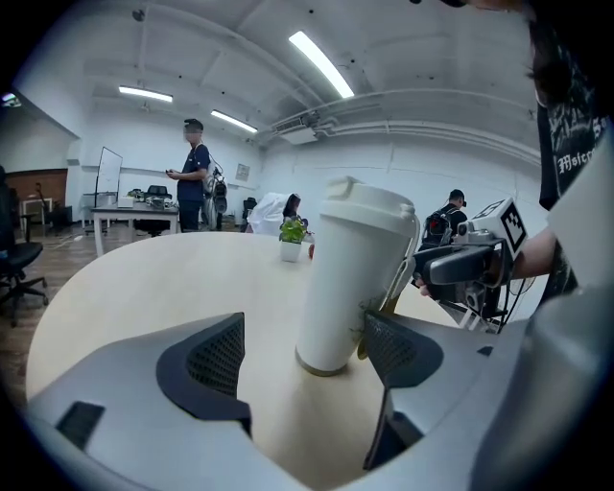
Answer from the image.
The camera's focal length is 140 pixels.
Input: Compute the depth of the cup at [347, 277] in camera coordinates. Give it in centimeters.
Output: 10.1 cm.
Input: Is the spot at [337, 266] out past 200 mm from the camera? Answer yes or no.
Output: No.
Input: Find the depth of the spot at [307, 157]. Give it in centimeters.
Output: 369.3 cm.
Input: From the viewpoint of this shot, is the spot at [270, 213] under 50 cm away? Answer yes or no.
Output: No.
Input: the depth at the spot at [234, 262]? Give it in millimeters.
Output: 401 mm.
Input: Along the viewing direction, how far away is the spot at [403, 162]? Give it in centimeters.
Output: 232.3 cm.
